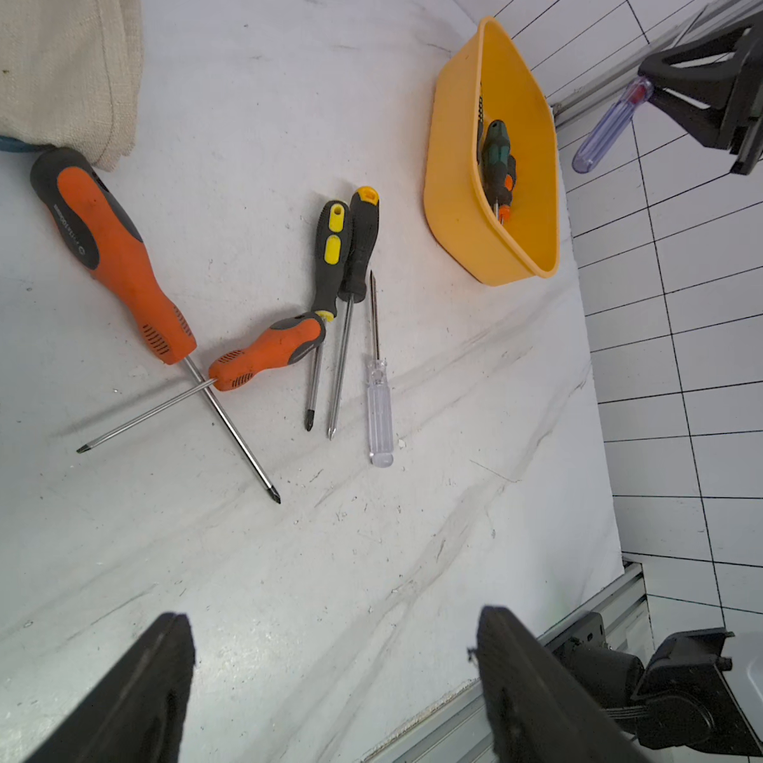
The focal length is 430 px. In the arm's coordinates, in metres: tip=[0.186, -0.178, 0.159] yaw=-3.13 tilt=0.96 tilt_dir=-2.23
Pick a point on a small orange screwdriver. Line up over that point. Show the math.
Small orange screwdriver: at (266, 353)
Where the gripper would land: (113, 553)
Gap right in the image ≈ 0.066 m
Gap up in the image ≈ 0.099 m
Image right, in the arm's axes = (cos(yaw), sin(yaw)) = (cos(-3.13), sin(-3.13)) = (-1.000, -0.012)
Image up, in the arm's axes = (-sin(yaw), cos(yaw)) = (0.012, -1.000)
Move = gap right * image right + gap up * image up = 0.066 * (-1.000, -0.012) + 0.099 * (0.012, -1.000) = (-0.065, -0.100) m
Target = tip + move = (0.186, -0.178) + (-0.065, -0.100) = (0.121, -0.278) m
Length of the move = sqrt((-0.065)^2 + (-0.100)^2) = 0.119 m
Lined up before the move (within 0.02 m)? 0.119 >= 0.02, so no
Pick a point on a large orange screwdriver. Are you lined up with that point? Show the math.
Large orange screwdriver: at (114, 258)
Where the gripper would land: (113, 553)
Gap right in the image ≈ -0.021 m
Gap up in the image ≈ 0.123 m
Image right, in the arm's axes = (cos(yaw), sin(yaw)) = (cos(-3.13), sin(-3.13)) = (-1.000, -0.012)
Image up, in the arm's axes = (-sin(yaw), cos(yaw)) = (0.012, -1.000)
Move = gap right * image right + gap up * image up = -0.021 * (-1.000, -0.012) + 0.123 * (0.012, -1.000) = (0.022, -0.123) m
Target = tip + move = (0.186, -0.178) + (0.022, -0.123) = (0.208, -0.301) m
Length of the move = sqrt(0.022^2 + (-0.123)^2) = 0.125 m
Lined up (within 0.02 m)? 0.125 >= 0.02, so no
